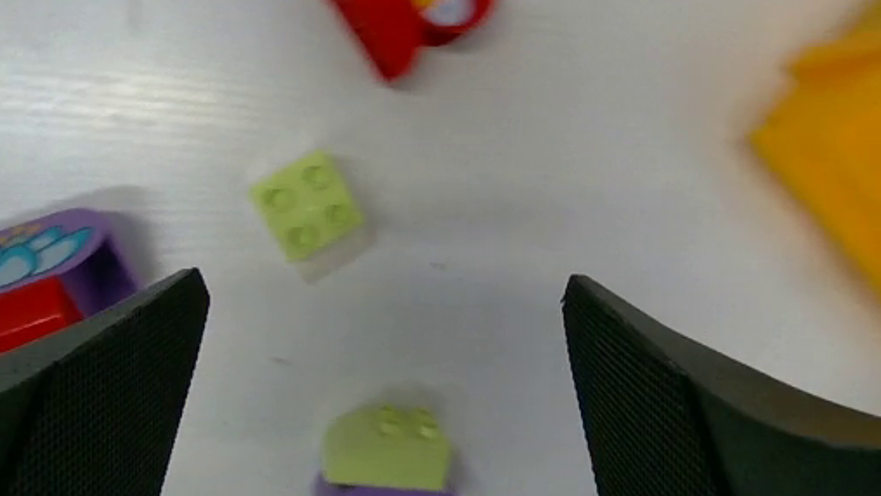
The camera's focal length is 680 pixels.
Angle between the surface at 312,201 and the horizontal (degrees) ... 0
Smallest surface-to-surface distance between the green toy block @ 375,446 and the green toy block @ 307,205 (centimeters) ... 7.2
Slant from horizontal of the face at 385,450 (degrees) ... 6
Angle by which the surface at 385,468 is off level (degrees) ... 4
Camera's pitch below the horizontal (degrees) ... 74
